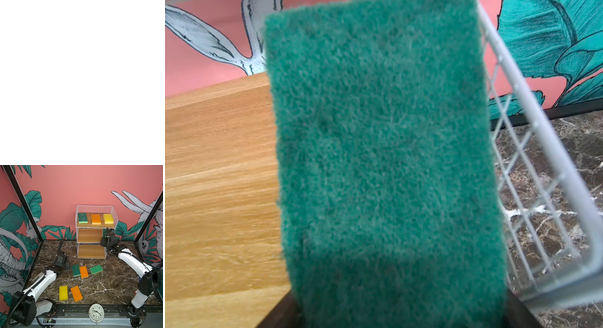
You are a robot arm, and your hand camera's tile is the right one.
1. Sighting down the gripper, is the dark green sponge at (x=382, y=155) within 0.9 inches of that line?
no
